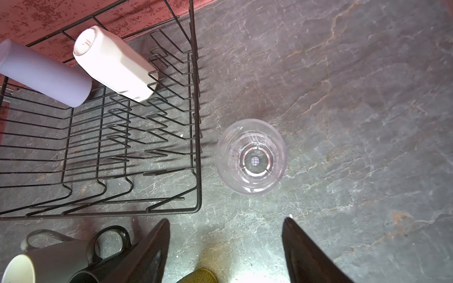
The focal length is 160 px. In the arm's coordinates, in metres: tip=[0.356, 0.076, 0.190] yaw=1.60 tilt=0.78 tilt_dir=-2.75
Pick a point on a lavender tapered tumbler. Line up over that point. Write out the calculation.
Lavender tapered tumbler: at (63, 83)
Where the gripper would land: (258, 198)
Offset right in the image ~ -0.378 m
Offset up in the image ~ 0.215 m
Image right, in the arm's axes = (cos(yaw), sin(yaw)) = (cos(1.60), sin(1.60)) = (-0.029, 1.000)
Image up, in the arm's axes = (-sin(yaw), cos(yaw)) = (-1.000, -0.029)
Move = offset right * image right + offset up * image up = -0.378 * (-0.029, 1.000) + 0.215 * (-1.000, -0.029) = (-0.204, -0.384) m
Target = tip + move = (0.356, 0.076) + (-0.204, -0.384) = (0.152, -0.308) m
Length of the move = sqrt((-0.204)**2 + (-0.384)**2) = 0.435 m
Lined up already (within 0.02 m)? 0.435 >= 0.02, so no
